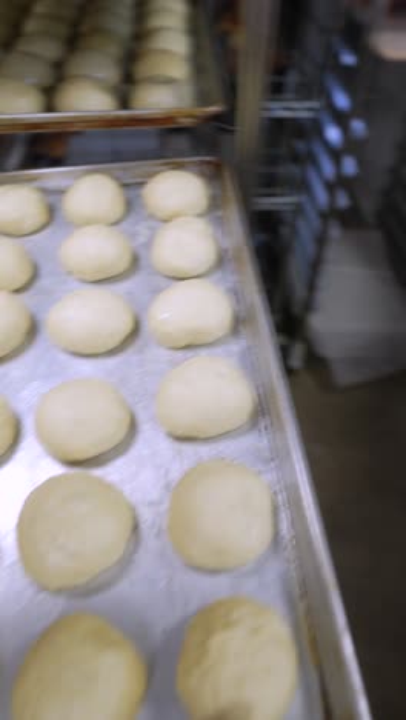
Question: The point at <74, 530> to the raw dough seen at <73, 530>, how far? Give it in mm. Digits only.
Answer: 1

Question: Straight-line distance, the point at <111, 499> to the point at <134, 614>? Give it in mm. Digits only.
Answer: 80

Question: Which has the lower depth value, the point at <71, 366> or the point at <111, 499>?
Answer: point at <111, 499>

